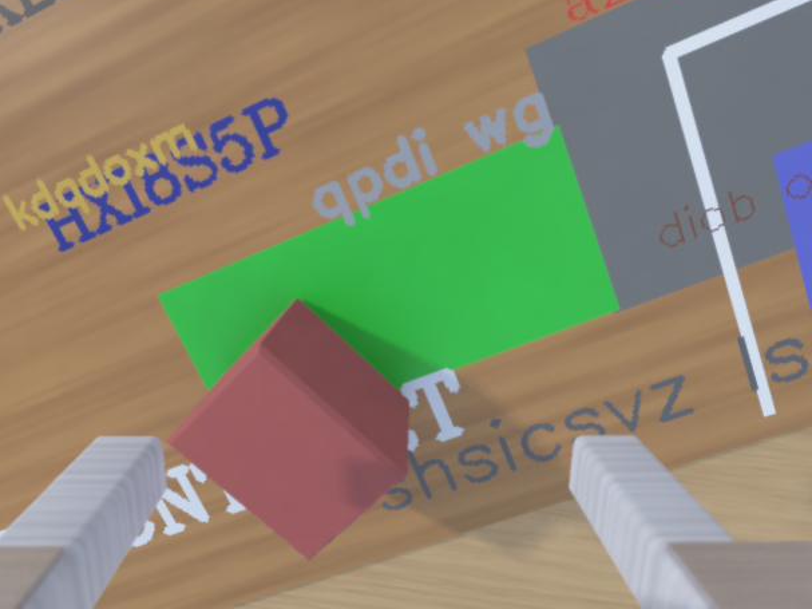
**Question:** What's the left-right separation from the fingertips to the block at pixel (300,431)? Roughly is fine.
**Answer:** 17 mm left.

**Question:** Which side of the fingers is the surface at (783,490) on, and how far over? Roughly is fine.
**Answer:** 135 mm right.

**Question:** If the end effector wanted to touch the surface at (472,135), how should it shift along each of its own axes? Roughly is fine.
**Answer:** 29 mm right, then 62 mm up, then 65 mm forward.

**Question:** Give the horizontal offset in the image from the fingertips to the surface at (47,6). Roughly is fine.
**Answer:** 89 mm left.

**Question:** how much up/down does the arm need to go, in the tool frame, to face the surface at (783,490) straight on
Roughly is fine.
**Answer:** 50 mm down.

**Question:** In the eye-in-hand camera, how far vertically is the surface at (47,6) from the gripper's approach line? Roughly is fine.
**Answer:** 97 mm up.

